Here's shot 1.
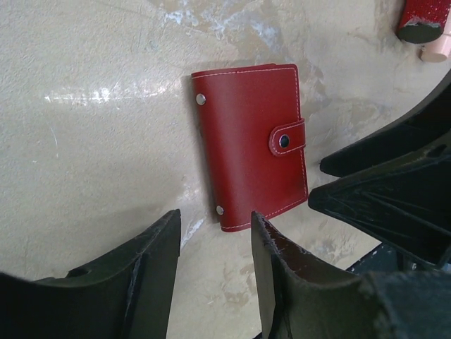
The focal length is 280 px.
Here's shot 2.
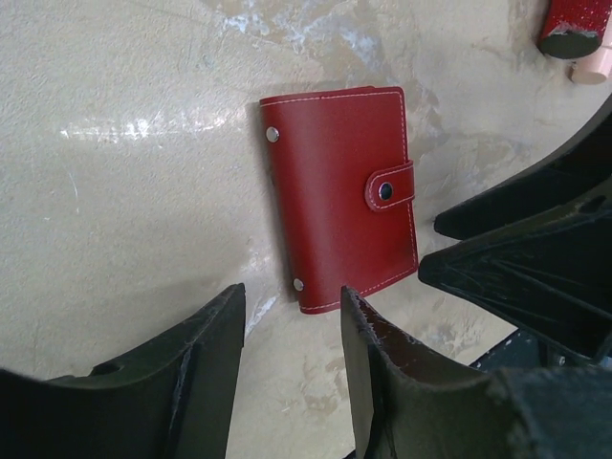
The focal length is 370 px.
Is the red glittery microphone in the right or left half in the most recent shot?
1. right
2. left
1
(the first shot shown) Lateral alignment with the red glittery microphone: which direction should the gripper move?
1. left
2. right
2
